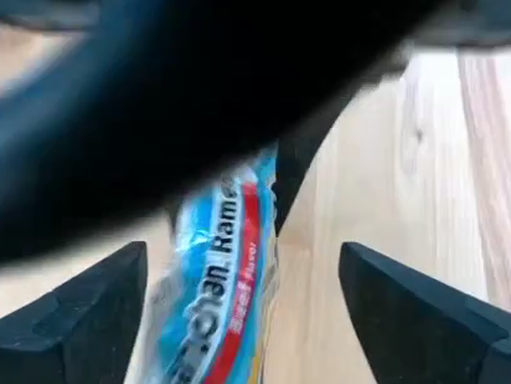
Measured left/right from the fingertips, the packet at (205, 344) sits 0.010 m left.
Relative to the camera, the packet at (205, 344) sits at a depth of 0.106 m.
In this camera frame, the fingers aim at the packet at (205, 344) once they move down.
